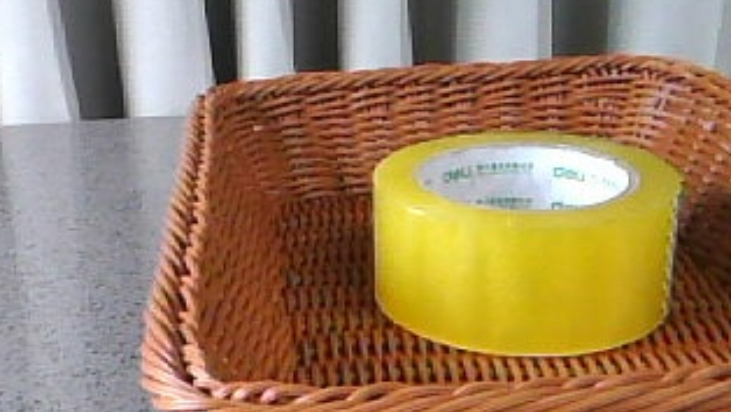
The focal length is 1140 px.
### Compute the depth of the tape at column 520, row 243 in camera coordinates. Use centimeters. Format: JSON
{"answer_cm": 38.1}

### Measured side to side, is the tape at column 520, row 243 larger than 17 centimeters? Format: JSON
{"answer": false}

